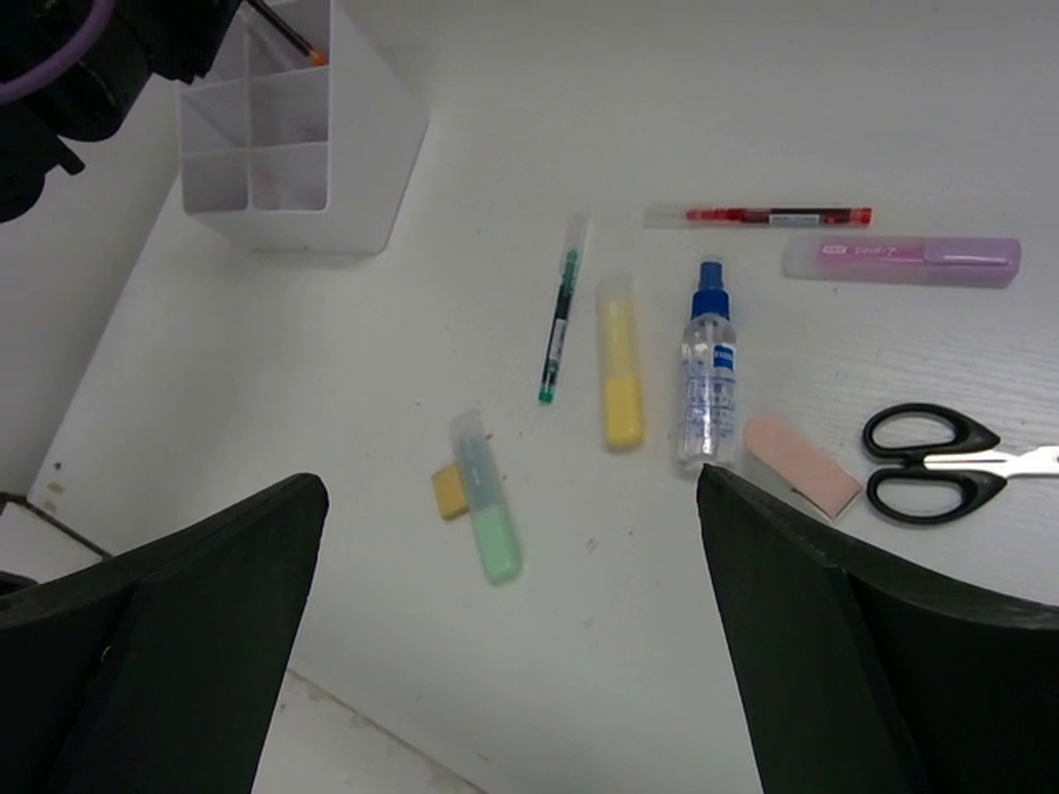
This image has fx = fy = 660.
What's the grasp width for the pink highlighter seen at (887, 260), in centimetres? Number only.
2.5

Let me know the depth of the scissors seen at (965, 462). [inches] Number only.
12.9

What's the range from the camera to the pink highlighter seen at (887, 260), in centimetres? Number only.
36.5

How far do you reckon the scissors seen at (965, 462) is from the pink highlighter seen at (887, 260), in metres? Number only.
0.118

